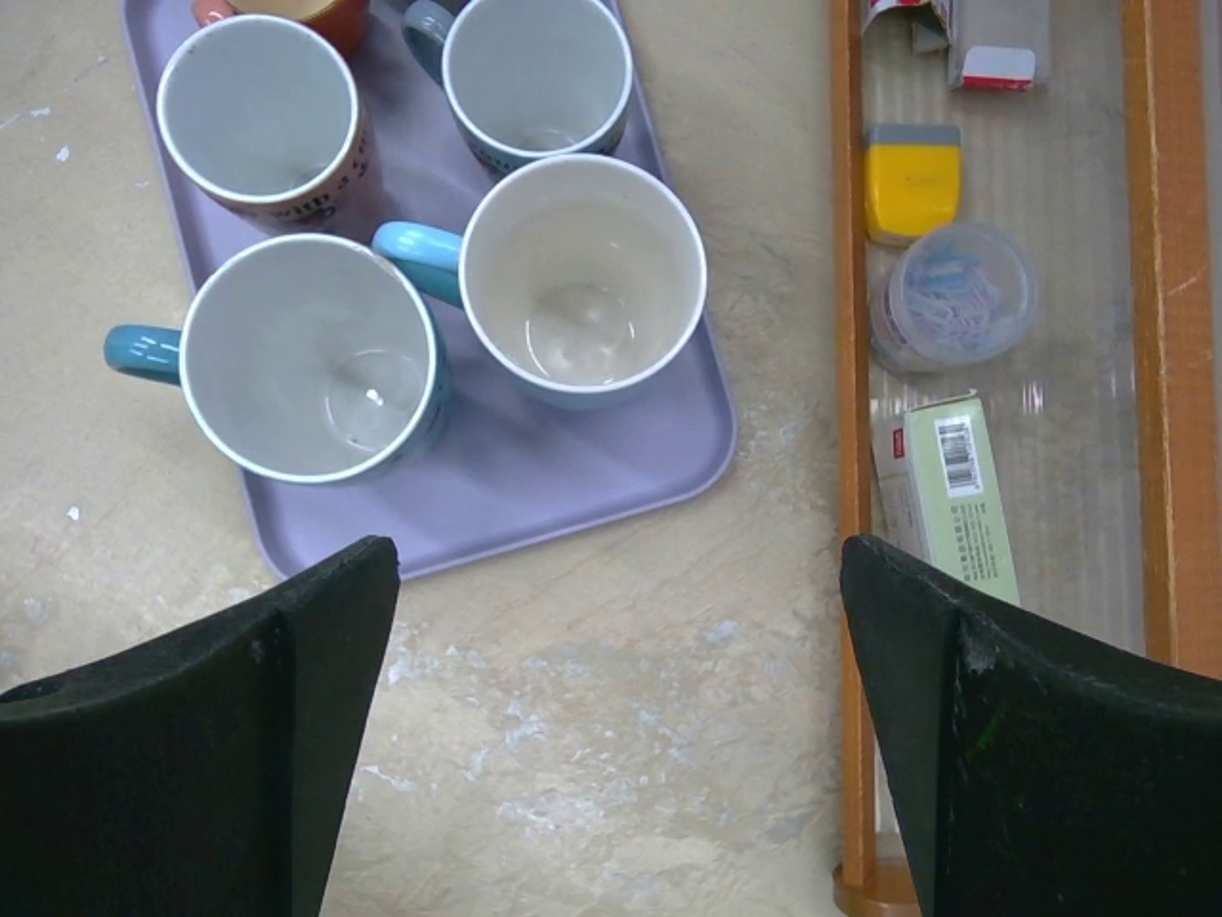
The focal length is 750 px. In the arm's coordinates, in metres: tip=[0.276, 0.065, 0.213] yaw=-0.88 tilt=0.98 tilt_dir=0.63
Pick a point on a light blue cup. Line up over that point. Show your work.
Light blue cup: at (575, 272)
Going straight down, the gripper lands at: (587, 540)
Gap right in the picture ~ -0.005 m
Gap up in the picture ~ 0.117 m
Picture right, in the arm's axes = (cos(yaw), sin(yaw)) = (cos(-0.88), sin(-0.88)) = (0.637, -0.771)
Picture up, in the arm's axes = (-sin(yaw), cos(yaw)) = (0.771, 0.637)
Move = gap right * picture right + gap up * picture up = -0.005 * (0.637, -0.771) + 0.117 * (0.771, 0.637) = (0.087, 0.078) m
Target = tip + move = (0.276, 0.065) + (0.087, 0.078) = (0.363, 0.143) m
Distance to move = sqrt(0.087**2 + 0.078**2) = 0.117 m
Lined up to begin with (within 0.02 m)? 0.117 >= 0.02, so no
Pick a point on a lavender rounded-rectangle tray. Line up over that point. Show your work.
Lavender rounded-rectangle tray: at (520, 472)
Going straight down, the gripper lands at: (587, 540)
Gap right in the picture ~ -0.031 m
Gap up in the picture ~ 0.030 m
Picture right, in the arm's axes = (cos(yaw), sin(yaw)) = (cos(-0.88), sin(-0.88)) = (0.637, -0.771)
Picture up, in the arm's axes = (-sin(yaw), cos(yaw)) = (0.771, 0.637)
Move = gap right * picture right + gap up * picture up = -0.031 * (0.637, -0.771) + 0.030 * (0.771, 0.637) = (0.003, 0.043) m
Target = tip + move = (0.276, 0.065) + (0.003, 0.043) = (0.279, 0.108) m
Distance to move = sqrt(0.003**2 + 0.043**2) = 0.043 m
Lined up to begin with (within 0.02 m)? 0.043 >= 0.02, so no
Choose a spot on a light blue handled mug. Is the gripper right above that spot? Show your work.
Light blue handled mug: at (531, 75)
Going straight down, the gripper lands at: (587, 540)
Gap right in the picture ~ -0.025 m
Gap up in the picture ~ 0.192 m
Picture right, in the arm's axes = (cos(yaw), sin(yaw)) = (cos(-0.88), sin(-0.88)) = (0.637, -0.771)
Picture up, in the arm's axes = (-sin(yaw), cos(yaw)) = (0.771, 0.637)
Move = gap right * picture right + gap up * picture up = -0.025 * (0.637, -0.771) + 0.192 * (0.771, 0.637) = (0.132, 0.142) m
Target = tip + move = (0.276, 0.065) + (0.132, 0.142) = (0.408, 0.207) m
Distance to move = sqrt(0.132**2 + 0.142**2) = 0.194 m
Lined up (within 0.02 m)? 0.194 >= 0.02, so no
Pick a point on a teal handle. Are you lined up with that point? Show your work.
Teal handle: at (142, 352)
Going straight down, the gripper lands at: (587, 540)
Gap right in the picture ~ -0.153 m
Gap up in the picture ~ 0.064 m
Picture right, in the arm's axes = (cos(yaw), sin(yaw)) = (cos(-0.88), sin(-0.88)) = (0.637, -0.771)
Picture up, in the arm's axes = (-sin(yaw), cos(yaw)) = (0.771, 0.637)
Move = gap right * picture right + gap up * picture up = -0.153 * (0.637, -0.771) + 0.064 * (0.771, 0.637) = (-0.048, 0.159) m
Target = tip + move = (0.276, 0.065) + (-0.048, 0.159) = (0.228, 0.224) m
Distance to move = sqrt((-0.048)**2 + 0.159**2) = 0.166 m
Lined up (within 0.02 m)? 0.166 >= 0.02, so no
